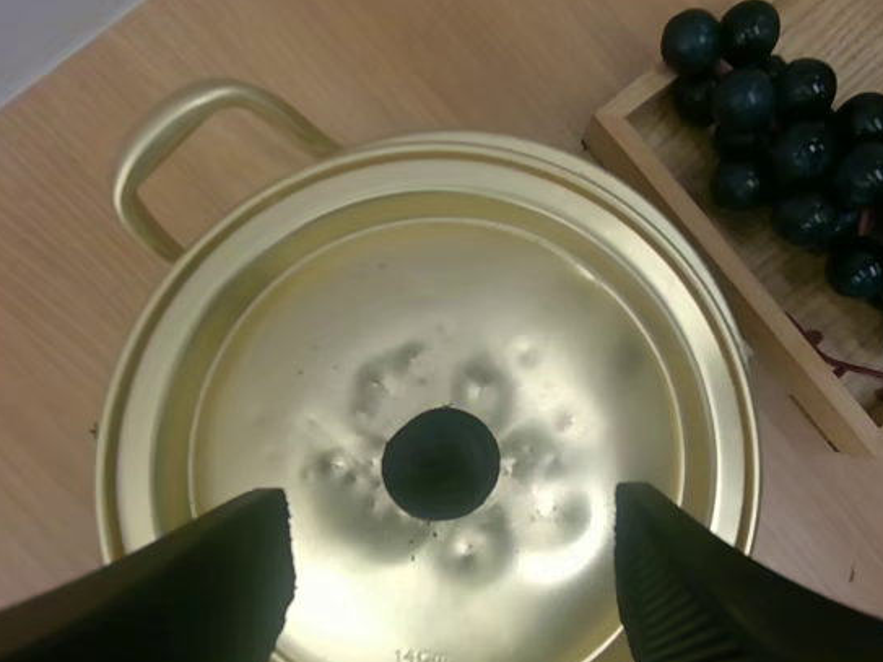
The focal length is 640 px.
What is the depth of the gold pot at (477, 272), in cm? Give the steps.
Real size: about 17.2 cm
Opposite edges: (106, 406), (757, 447)
Size in pixels = sqrt((757 - 106)^2 + (447 - 406)^2) = 652 px
Distance from the camera = focal length * real size / size in pixels = 640 * 17.2 / 652 = 16.9 cm
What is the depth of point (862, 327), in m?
0.244
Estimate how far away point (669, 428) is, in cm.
17.9
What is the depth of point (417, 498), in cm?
14.5
